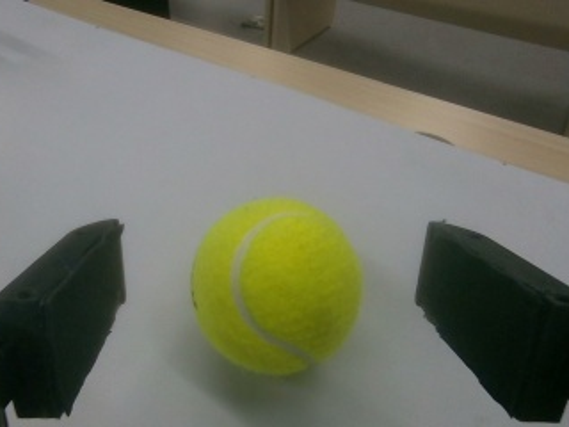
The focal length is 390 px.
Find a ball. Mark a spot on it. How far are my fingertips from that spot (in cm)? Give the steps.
Where the fingertips would meet: at (266, 243), depth ≈ 11.2 cm
Ball: at (278, 285), depth ≈ 12.3 cm
Forward = object depth - fingertip depth = 12.3 - 11.2 = 1.1 cm
Right of the fingertips ≈ 0.5 cm
Down from the fingertips ≈ 1.4 cm
Distance = √(forward² + right² + down²) = √(1.1² + 0.5² + 1.4²) = 1.8 cm
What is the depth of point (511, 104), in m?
1.604
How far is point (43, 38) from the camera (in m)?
0.392
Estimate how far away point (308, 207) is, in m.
0.144
